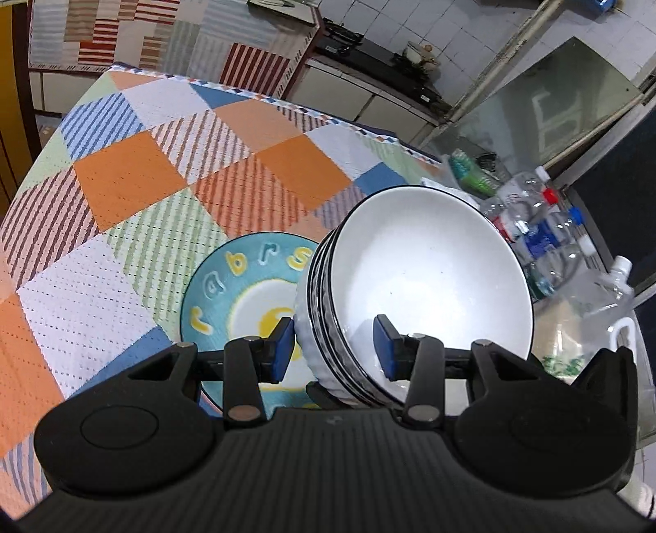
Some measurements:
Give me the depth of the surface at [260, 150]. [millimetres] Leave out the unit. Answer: 441
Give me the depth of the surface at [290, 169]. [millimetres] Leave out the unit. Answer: 448
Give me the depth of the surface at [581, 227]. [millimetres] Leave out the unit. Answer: 378
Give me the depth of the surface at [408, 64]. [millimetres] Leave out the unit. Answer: 1322
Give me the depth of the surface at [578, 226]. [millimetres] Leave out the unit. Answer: 382
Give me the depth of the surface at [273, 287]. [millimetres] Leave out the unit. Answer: 309
